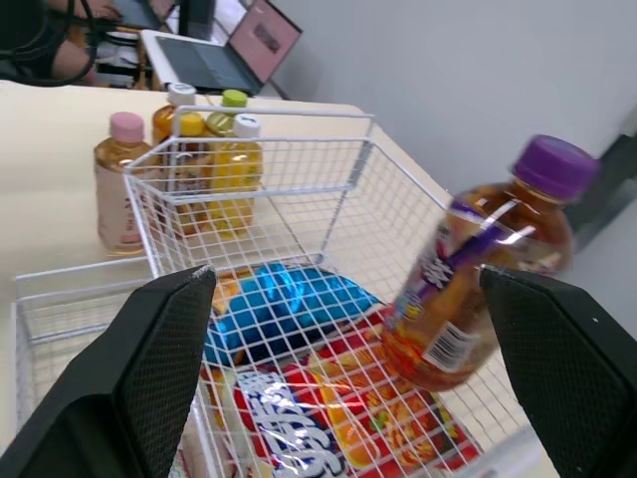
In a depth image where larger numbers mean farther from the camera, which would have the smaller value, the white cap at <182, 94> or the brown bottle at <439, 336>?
The brown bottle
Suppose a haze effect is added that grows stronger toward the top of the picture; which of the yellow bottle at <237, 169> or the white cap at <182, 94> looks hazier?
The white cap
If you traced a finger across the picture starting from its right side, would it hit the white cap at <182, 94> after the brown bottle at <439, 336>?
Yes
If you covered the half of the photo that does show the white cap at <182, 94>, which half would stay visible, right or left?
Right
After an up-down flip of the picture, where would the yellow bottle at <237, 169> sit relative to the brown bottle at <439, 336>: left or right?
Left
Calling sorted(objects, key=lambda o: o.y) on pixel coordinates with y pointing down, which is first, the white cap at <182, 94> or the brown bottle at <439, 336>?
The white cap
